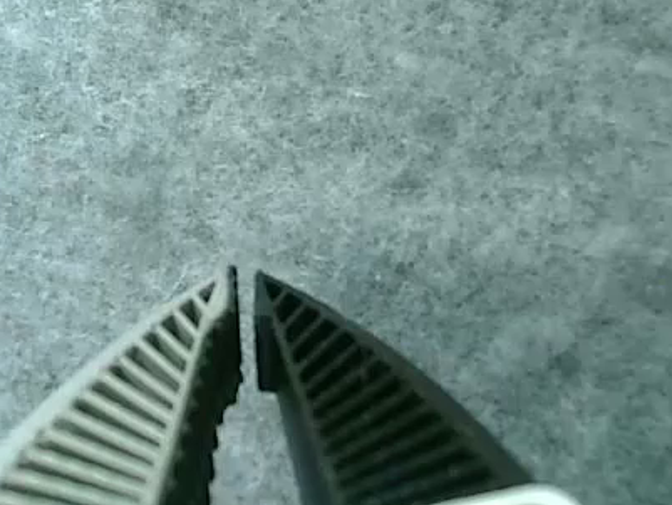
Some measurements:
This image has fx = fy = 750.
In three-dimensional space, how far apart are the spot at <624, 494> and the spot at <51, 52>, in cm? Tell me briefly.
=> Roughly 14.4cm.
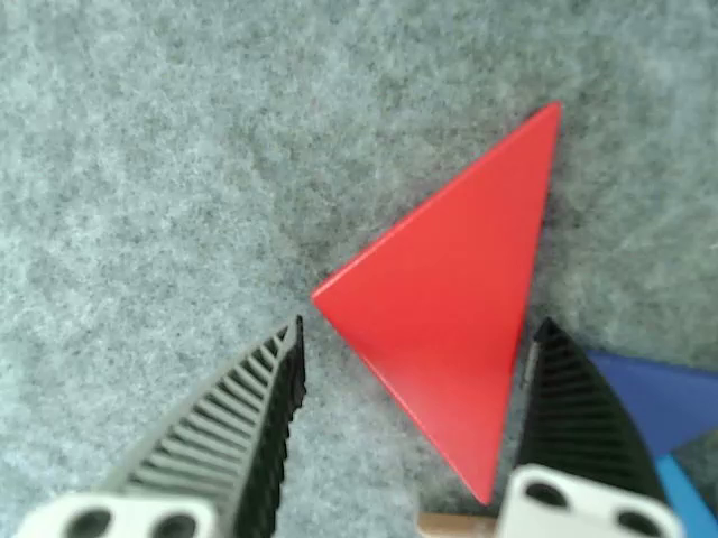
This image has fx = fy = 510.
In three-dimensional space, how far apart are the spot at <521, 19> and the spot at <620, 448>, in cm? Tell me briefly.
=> Roughly 8.7cm.
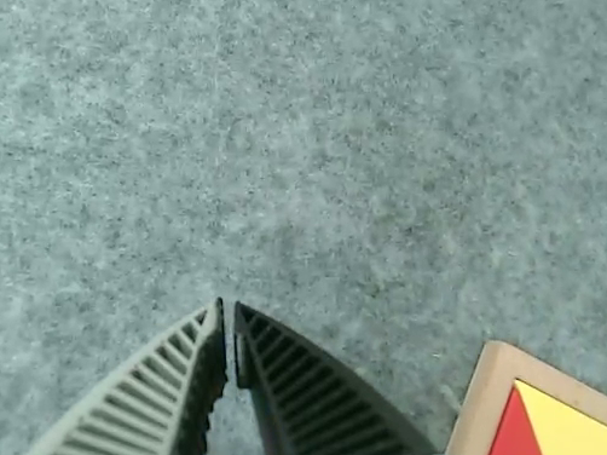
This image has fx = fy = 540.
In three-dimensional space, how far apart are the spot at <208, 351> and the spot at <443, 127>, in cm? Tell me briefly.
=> Roughly 14.4cm.
